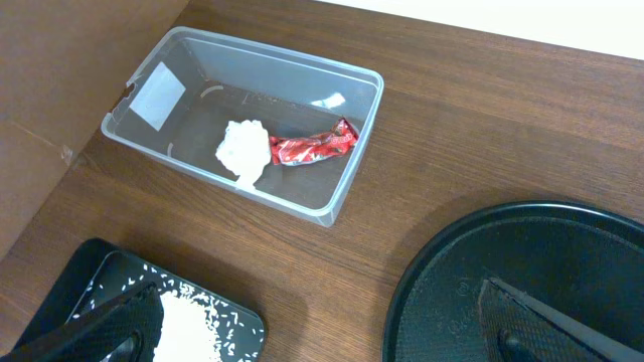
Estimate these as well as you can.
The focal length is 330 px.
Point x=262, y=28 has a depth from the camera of 57 cm.
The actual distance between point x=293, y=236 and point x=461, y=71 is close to 34 cm.
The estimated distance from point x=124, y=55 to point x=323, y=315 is 52 cm.
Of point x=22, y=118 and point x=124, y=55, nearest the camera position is point x=22, y=118.
